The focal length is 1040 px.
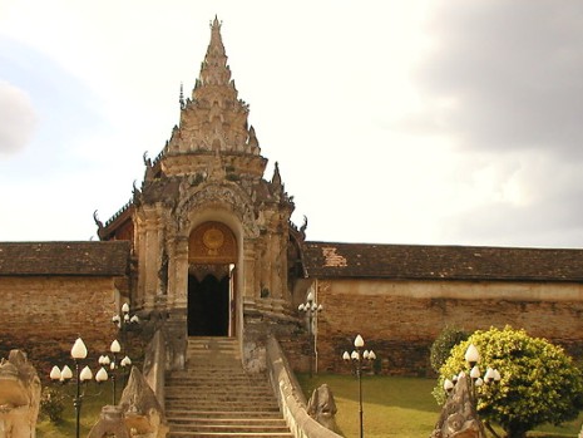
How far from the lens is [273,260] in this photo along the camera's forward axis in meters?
33.2

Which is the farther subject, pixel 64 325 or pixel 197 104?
pixel 197 104

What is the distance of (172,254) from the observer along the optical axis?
3180 centimetres

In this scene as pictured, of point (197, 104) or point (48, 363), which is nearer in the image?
point (48, 363)

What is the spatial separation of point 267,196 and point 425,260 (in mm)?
5615

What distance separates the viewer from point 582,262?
34964 mm

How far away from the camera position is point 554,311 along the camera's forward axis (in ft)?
111

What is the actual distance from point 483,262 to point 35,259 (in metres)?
14.5

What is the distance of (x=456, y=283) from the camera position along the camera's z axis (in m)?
33.5

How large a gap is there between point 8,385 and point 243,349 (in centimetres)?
1541

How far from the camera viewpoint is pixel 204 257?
34.1 m

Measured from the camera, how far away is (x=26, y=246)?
107ft

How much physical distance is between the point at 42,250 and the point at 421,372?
12516mm

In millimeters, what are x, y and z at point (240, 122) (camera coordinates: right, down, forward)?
(-1821, -3419, 36720)

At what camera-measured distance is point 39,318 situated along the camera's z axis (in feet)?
101

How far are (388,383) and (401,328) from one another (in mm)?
2654

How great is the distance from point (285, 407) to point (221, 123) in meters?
13.5

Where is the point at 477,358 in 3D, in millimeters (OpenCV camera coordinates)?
(3759, 2820, 21116)

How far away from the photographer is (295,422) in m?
23.7

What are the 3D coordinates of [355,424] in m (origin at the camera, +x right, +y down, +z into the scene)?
(1.57, 5.04, 25.48)
